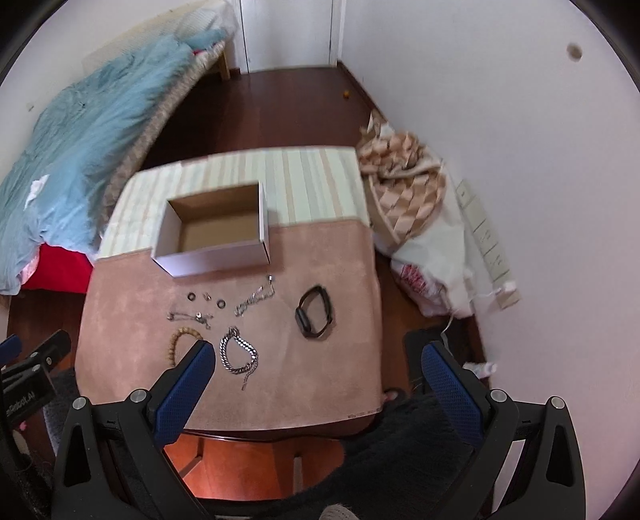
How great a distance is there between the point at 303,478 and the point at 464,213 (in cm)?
102.8

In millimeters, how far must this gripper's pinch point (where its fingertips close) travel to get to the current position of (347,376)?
227

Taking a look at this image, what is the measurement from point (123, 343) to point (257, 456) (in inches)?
21.87

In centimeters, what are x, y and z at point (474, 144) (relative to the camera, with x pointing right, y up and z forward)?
(50.1, 41.0, 59.7)

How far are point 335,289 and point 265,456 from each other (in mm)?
625

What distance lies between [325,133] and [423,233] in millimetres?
880

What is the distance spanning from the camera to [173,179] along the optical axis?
47.9cm

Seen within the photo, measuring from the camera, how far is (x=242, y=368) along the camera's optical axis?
0.32 metres

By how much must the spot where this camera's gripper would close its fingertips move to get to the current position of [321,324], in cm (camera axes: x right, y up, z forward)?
(0.4, -4.0, 22.6)

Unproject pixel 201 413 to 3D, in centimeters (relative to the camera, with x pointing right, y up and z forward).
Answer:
(-17.0, -20.7, 28.8)

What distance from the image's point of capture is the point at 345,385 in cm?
31.8

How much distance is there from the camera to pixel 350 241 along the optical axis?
416mm

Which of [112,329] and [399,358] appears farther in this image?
[399,358]

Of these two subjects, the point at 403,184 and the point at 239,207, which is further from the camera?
the point at 403,184

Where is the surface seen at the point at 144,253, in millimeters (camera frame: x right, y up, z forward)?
(-340, 36, 396)

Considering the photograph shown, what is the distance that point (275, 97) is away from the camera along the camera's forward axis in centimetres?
146.4

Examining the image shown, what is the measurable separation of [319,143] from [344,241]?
102.3 centimetres

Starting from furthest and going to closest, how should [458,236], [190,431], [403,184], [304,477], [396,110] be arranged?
[396,110] > [403,184] > [458,236] > [304,477] > [190,431]

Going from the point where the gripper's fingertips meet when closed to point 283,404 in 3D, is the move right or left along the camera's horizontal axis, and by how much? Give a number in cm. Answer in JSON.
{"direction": "left", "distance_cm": 4.9}

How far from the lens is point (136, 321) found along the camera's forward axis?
34.0 centimetres

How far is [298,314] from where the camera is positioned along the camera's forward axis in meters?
0.33

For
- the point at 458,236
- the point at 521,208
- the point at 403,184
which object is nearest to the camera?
the point at 521,208

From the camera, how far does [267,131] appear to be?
1.25m

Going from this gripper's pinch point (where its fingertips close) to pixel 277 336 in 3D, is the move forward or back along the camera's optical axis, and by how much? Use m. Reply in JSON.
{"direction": "forward", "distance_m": 0.216}

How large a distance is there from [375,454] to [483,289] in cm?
65.9

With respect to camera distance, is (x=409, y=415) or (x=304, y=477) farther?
(x=304, y=477)

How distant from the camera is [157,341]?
329 millimetres
